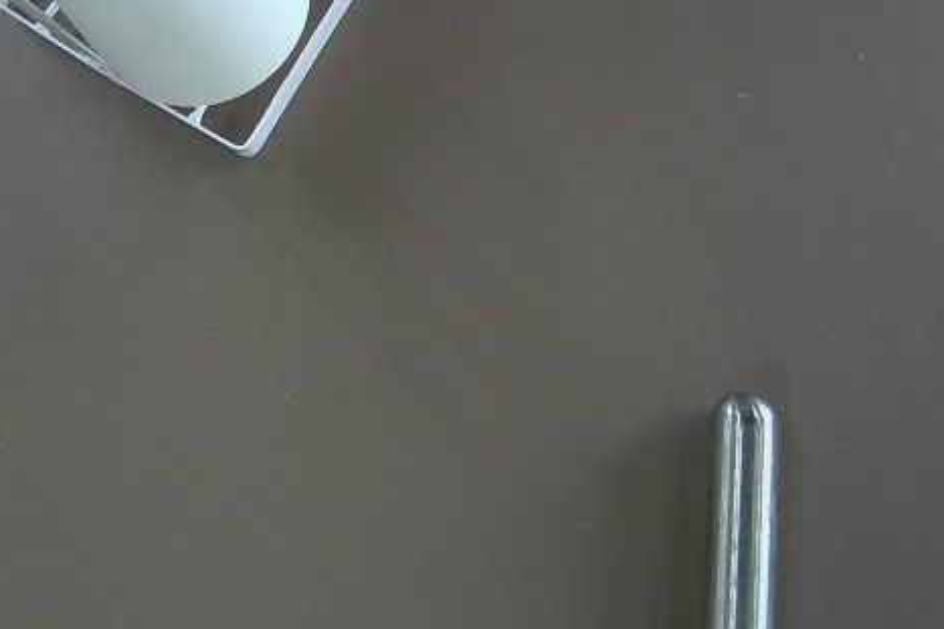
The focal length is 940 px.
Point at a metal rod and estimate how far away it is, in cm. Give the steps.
Pixel: (744, 431)
Opposite edges: (710, 544), (775, 546)
Size in the image = √((775 - 710)² + (546 - 544)²) = 65 px
Actual size ≈ 2.3 cm
Distance from the camera = focal length × actual size / size in the image = 940 × 2.3 / 65 = 33.3 cm
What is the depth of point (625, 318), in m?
0.37
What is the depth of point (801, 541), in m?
0.35
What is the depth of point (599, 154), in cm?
38.3
